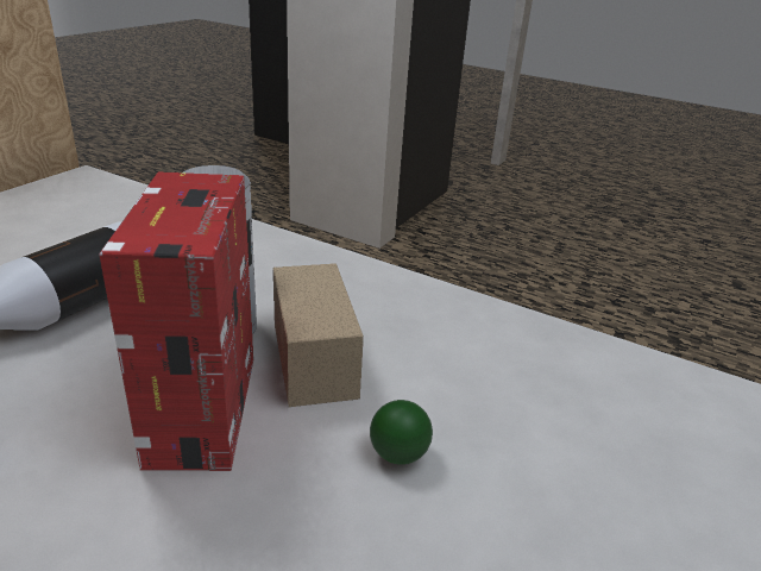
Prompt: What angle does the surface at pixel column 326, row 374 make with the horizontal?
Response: about 90°

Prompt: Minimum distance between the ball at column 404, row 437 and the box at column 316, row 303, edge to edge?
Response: about 3.8 centimeters

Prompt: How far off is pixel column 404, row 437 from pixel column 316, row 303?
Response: about 12.4 centimeters

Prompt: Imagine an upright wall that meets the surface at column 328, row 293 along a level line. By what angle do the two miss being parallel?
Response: about 90°

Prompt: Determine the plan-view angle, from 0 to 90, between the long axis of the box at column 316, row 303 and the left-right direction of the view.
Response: about 76°

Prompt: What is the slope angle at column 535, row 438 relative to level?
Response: about 0°

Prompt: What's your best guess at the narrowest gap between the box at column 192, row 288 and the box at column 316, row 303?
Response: about 2.0 centimeters

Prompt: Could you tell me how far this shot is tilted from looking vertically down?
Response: about 59°

